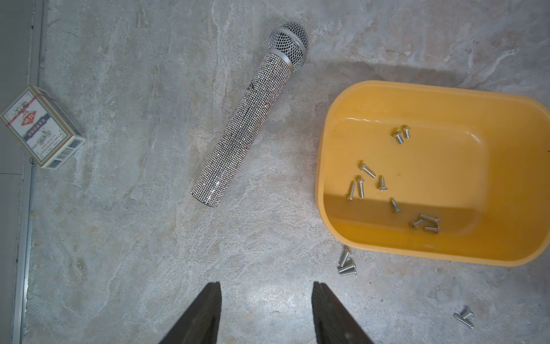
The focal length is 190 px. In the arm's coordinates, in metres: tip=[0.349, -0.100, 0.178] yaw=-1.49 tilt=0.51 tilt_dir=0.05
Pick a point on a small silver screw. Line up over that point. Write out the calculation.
Small silver screw: at (363, 167)
Spot straight below the gripper: (267, 223)
Gap right in the image ≈ 0.128 m
Gap up in the image ≈ 0.068 m
Image right, in the arm's axes = (cos(yaw), sin(yaw)) = (cos(-1.49), sin(-1.49)) = (0.081, -0.997)
Image up, in the arm's axes = (-sin(yaw), cos(yaw)) = (0.997, 0.081)
Move = gap right × image right + gap up × image up = 0.128 × (0.081, -0.997) + 0.068 × (0.997, 0.081) = (0.078, -0.122) m
Goal = tip + move = (0.349, -0.100) + (0.078, -0.122) = (0.427, -0.222) m
Length of the move = √(0.078² + (-0.122)²) = 0.145 m
Already lined up (within 0.02 m)? 0.145 ≥ 0.02, so no
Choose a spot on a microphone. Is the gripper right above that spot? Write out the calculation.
Microphone: at (283, 60)
Spot straight below the gripper: (267, 223)
Gap right in the image ≈ 0.021 m
Gap up in the image ≈ 0.182 m
Image right, in the arm's axes = (cos(yaw), sin(yaw)) = (cos(-1.49), sin(-1.49)) = (0.081, -0.997)
Image up, in the arm's axes = (-sin(yaw), cos(yaw)) = (0.997, 0.081)
Move = gap right × image right + gap up × image up = 0.021 × (0.081, -0.997) + 0.182 × (0.997, 0.081) = (0.183, -0.006) m
Goal = tip + move = (0.349, -0.100) + (0.183, -0.006) = (0.532, -0.106) m
Length of the move = √(0.183² + (-0.006)²) = 0.183 m
Lined up (within 0.02 m)? 0.183 ≥ 0.02, so no
